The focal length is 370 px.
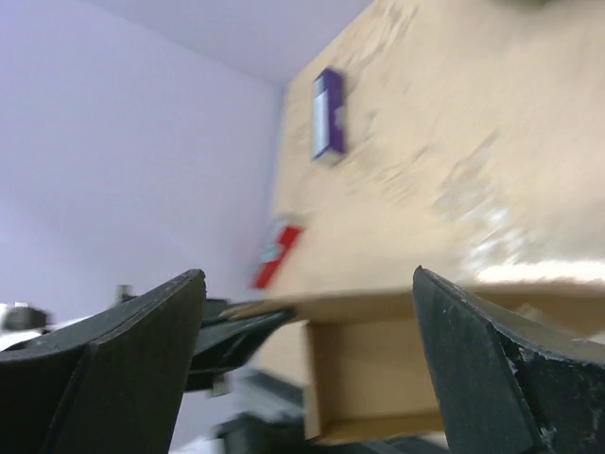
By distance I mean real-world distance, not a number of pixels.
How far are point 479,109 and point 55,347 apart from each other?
1.561ft

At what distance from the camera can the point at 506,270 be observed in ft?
1.214

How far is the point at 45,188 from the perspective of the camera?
687mm

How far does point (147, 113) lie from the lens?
80.9 centimetres

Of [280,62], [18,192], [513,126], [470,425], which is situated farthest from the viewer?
[280,62]

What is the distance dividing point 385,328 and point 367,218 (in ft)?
0.796

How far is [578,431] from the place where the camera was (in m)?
0.060

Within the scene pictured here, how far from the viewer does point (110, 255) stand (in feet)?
2.406

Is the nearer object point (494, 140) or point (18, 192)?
point (494, 140)

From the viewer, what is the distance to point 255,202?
3.018ft

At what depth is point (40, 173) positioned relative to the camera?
2.249ft

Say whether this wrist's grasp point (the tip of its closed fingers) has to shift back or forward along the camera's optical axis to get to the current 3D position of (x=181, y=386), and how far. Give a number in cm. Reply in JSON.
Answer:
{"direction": "back", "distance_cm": 2.6}

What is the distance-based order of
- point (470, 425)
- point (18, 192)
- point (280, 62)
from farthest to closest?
point (280, 62) > point (18, 192) > point (470, 425)

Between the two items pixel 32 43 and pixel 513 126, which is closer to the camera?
pixel 513 126

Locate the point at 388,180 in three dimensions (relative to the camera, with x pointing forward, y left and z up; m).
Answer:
(0.543, -0.114, 0.077)

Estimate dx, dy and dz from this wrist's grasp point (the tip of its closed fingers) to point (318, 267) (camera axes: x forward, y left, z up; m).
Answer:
(0.491, -0.015, -0.041)

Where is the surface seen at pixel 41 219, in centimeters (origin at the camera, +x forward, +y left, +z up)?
(67.7, 49.6, 2.4)

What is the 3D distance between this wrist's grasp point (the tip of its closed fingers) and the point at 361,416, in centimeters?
24.1

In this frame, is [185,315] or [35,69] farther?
[35,69]

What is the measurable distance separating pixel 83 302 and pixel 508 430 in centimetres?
78.3

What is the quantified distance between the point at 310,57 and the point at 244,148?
0.266 meters

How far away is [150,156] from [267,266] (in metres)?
0.348

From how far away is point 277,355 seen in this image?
688mm

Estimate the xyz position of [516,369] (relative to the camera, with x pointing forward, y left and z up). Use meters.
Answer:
(0.074, -0.041, -0.027)

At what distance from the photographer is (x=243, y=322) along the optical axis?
261mm

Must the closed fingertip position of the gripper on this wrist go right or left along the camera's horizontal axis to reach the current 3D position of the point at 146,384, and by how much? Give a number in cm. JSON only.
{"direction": "left", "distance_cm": 4.2}

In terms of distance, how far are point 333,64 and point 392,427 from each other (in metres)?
0.675
